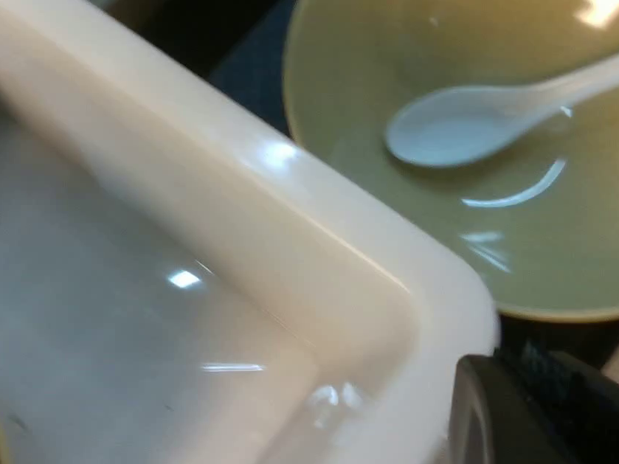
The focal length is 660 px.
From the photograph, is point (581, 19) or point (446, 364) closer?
point (446, 364)

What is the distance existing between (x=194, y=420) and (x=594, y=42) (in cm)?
27.5

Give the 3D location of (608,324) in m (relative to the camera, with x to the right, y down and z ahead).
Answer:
(0.145, 0.046, 0.339)

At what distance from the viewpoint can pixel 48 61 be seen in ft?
0.823

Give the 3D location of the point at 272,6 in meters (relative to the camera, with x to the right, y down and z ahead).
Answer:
(-0.022, -0.135, 0.399)

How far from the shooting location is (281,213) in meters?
0.219

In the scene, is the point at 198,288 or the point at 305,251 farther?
the point at 198,288

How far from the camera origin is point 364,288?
221 mm

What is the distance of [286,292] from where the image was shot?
287 millimetres

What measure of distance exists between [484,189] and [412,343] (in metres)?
0.183

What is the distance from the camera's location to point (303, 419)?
318mm

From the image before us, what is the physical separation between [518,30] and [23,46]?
248 millimetres

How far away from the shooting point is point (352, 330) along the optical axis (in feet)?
0.867

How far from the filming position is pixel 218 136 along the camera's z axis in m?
0.218

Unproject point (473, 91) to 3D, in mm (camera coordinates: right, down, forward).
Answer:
(85, -74, 356)

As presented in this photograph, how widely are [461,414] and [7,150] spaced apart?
330 mm

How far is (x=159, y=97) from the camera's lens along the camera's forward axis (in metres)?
0.223

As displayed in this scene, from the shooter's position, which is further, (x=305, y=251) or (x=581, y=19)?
(x=581, y=19)

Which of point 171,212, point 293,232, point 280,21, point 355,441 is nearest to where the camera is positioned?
point 355,441

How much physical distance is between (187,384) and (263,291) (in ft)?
0.209

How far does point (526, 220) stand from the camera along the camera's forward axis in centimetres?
34.5

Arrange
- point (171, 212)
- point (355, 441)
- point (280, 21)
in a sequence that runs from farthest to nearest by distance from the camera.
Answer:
point (280, 21), point (171, 212), point (355, 441)

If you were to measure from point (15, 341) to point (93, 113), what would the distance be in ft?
0.457
